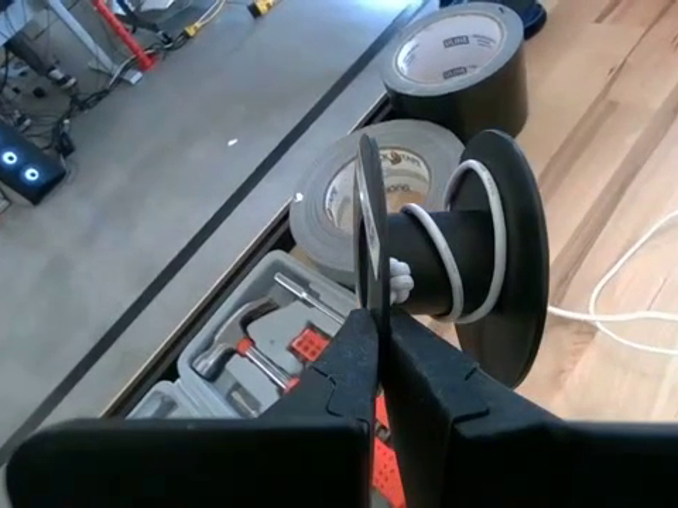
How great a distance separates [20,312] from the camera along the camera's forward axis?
6.162 ft

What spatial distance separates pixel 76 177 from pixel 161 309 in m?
1.254

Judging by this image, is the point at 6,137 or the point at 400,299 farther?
the point at 6,137

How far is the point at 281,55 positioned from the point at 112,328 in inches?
63.71

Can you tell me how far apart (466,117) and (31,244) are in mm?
2400

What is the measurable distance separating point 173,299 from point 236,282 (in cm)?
135.5

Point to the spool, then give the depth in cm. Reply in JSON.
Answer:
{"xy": [472, 261], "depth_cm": 12.8}

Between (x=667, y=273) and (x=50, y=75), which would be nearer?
(x=667, y=273)

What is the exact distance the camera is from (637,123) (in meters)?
0.345

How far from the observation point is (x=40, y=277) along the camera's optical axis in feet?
6.482

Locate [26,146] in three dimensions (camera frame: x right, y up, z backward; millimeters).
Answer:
(-1541, 531, -2194)

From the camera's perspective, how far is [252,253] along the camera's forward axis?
0.395 metres

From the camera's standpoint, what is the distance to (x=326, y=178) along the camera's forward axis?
0.367 metres

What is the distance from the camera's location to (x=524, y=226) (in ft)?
0.403

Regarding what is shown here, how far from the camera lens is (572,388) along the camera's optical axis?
266mm

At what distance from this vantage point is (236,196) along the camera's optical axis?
73.01 inches

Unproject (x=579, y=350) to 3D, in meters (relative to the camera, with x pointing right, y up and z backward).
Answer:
(0.145, -0.058, -0.276)

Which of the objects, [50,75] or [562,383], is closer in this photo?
[562,383]
